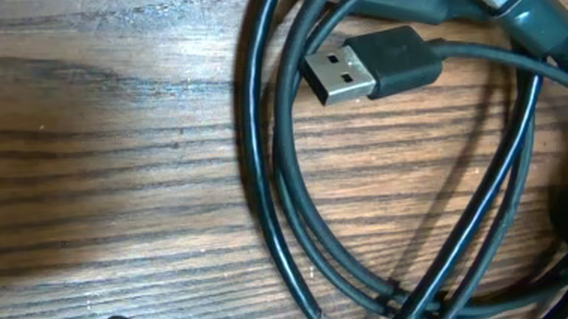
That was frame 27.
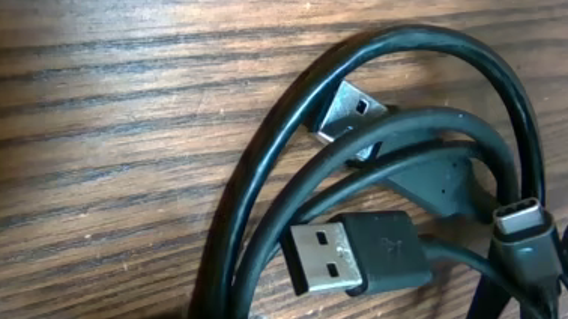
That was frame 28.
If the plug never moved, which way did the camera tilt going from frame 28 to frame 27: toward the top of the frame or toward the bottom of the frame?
toward the bottom of the frame

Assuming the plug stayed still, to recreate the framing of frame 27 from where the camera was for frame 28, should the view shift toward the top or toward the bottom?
toward the bottom

